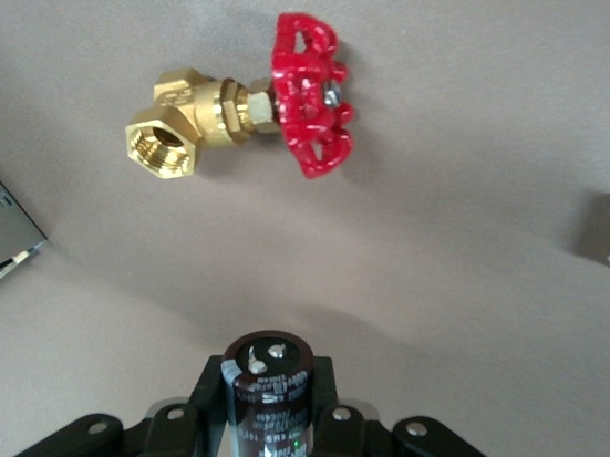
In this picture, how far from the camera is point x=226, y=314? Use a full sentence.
Point x=226, y=314 has a depth from the camera of 8.0 inches.
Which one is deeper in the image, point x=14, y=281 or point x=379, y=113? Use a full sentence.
Of the pair point x=379, y=113 and point x=14, y=281, the one farther out is point x=14, y=281.
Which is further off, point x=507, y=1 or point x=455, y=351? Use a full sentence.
Out of point x=507, y=1 and point x=455, y=351, the one further from the camera is point x=455, y=351.
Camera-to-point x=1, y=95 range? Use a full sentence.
The distance between the lens and point x=1, y=95 is 7.3 inches.
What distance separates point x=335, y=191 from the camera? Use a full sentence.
The range from the camera to point x=335, y=191 is 6.9 inches.
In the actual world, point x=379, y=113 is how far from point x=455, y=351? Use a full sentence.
From point x=379, y=113 to point x=455, y=351 it is 4.3 inches.
